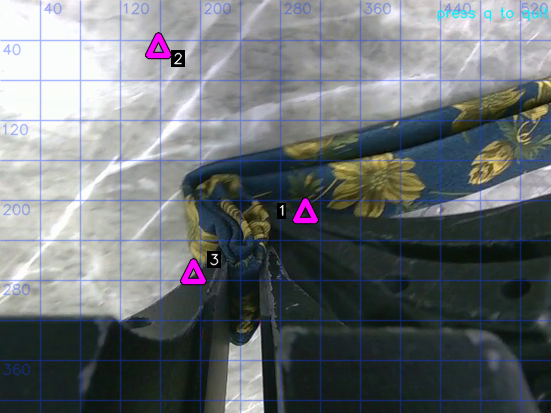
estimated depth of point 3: 0.196 meters.
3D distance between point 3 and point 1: 0.072 meters.
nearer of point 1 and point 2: Point 2.
